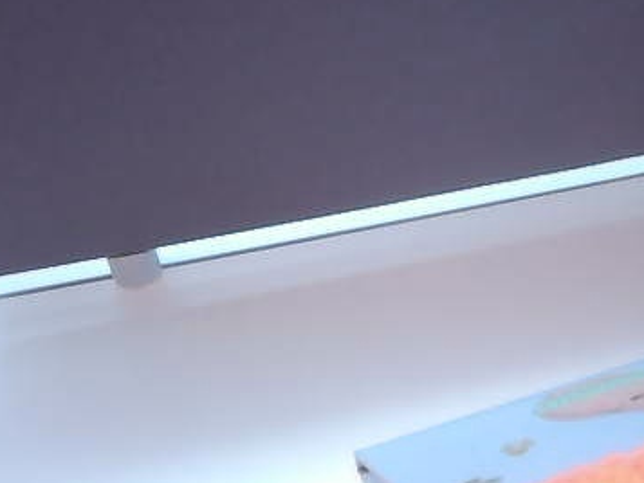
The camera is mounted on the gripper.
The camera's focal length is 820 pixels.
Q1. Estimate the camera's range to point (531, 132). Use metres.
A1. About 0.409 m.

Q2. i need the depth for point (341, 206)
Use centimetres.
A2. It's about 42.0 cm away.

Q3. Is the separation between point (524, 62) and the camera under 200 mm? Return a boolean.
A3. False

